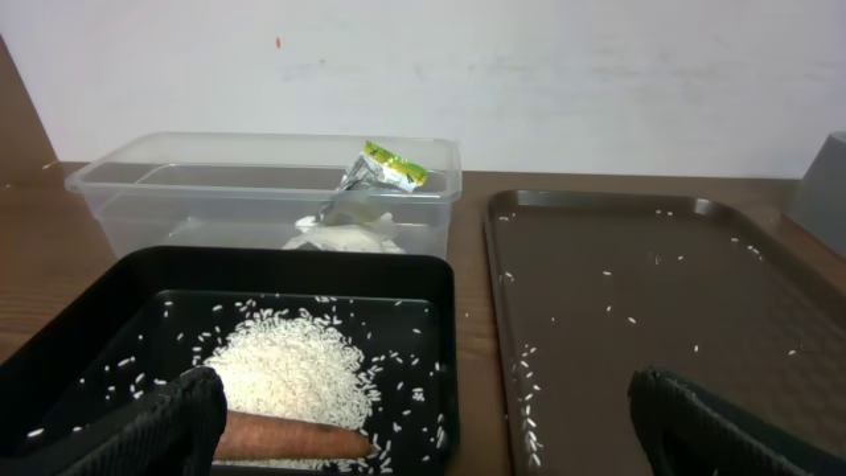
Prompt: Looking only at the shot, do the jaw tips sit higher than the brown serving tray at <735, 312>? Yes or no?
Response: No.

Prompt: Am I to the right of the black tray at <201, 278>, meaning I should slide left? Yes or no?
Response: yes

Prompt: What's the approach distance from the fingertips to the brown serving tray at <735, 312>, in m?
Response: About 0.226 m.

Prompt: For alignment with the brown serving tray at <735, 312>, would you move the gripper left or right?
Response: Right.

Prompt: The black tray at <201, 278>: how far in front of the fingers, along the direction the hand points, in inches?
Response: Close to 9.6 in.

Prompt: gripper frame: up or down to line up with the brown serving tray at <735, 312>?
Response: Move the gripper down.

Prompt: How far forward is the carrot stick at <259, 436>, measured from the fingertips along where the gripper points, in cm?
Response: Roughly 9.2 cm ahead of the tips.

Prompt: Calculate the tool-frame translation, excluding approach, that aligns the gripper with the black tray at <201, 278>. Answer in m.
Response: The sideways and vertical offset from the gripper's axis to the black tray at <201, 278> is 0.194 m left and 0.121 m down.

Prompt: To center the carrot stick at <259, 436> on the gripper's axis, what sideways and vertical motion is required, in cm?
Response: The gripper should go 9.1 cm left and 13.0 cm down.

